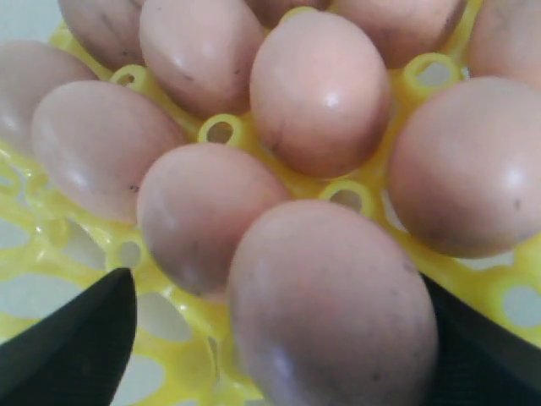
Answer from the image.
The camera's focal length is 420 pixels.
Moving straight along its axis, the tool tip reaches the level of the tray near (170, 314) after 1.2 cm.
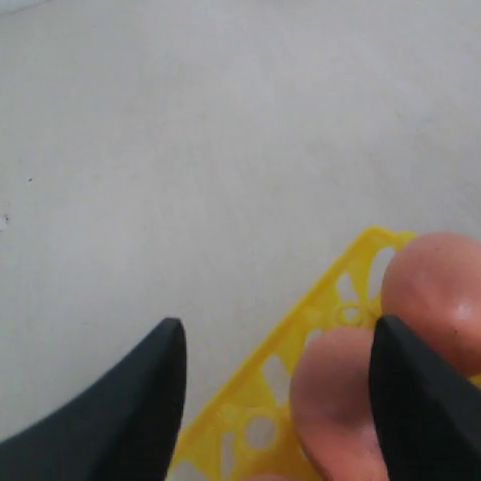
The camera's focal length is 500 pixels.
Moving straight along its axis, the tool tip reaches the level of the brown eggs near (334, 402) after 0.9 cm.
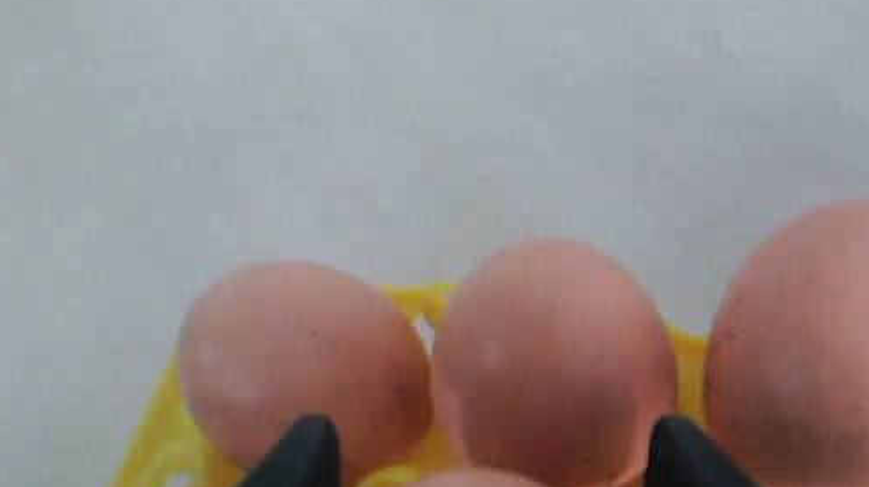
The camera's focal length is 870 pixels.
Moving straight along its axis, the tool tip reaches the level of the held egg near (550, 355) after 1.8 cm.
